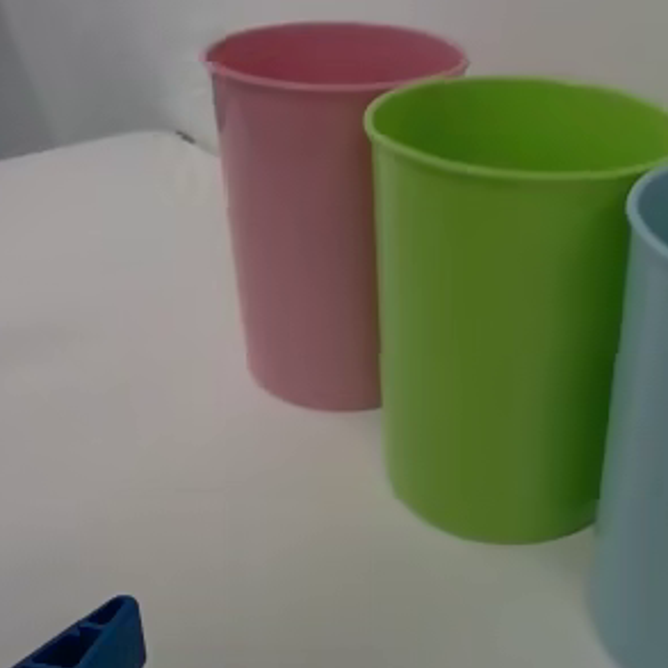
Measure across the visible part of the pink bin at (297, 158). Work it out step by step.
Physical span: about 25.3 cm
Edge pixels: (254, 376), (345, 23)
Span in pixels = sqrt((345 - 254)^2 + (376 - 23)^2) = 365 px
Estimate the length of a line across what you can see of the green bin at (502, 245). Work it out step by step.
Physical span: about 26.1 cm
Edge pixels: (526, 80), (526, 541)
Span in pixels = 541 - 80 = 461 px
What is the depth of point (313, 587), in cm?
47.2
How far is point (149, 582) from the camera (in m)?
0.471
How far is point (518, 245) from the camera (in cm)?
40.0
